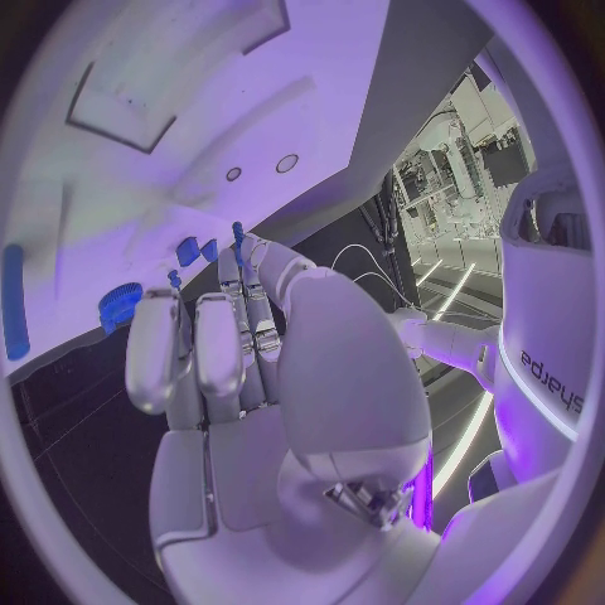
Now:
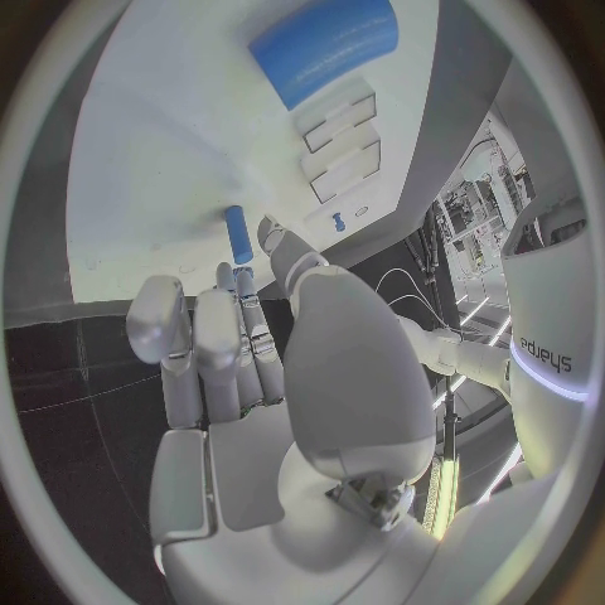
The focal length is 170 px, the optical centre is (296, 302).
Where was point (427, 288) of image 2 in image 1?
[386, 259]
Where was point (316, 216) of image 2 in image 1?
[196, 183]
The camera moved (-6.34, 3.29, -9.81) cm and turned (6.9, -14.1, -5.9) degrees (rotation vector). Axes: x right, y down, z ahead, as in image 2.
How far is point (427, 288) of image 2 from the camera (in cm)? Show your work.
Same point in image 1: (386, 259)
Lens distortion: too large to triangulate
Depth by eye ≈ 63.3 cm
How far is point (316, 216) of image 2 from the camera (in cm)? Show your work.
Same point in image 1: (196, 183)
Lens distortion: too large to triangulate
Depth by eye ≈ 21.3 cm
